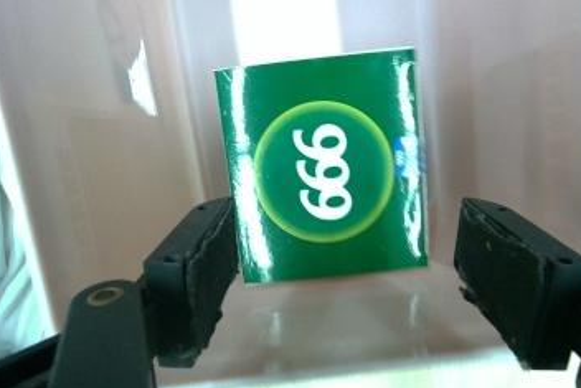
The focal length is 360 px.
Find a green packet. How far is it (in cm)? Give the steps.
Position in the image: (324, 136)
Edges: (314, 60), (339, 274)
Apparent size = sqrt((339 - 314)^2 + (274 - 60)^2) = 215 px
Real size ≈ 8.3 cm
Distance = focal length * real size / apparent size = 360 * 8.3 / 215 = 13.9 cm
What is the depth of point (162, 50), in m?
0.203
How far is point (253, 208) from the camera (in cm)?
14.0
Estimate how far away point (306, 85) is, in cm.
13.2
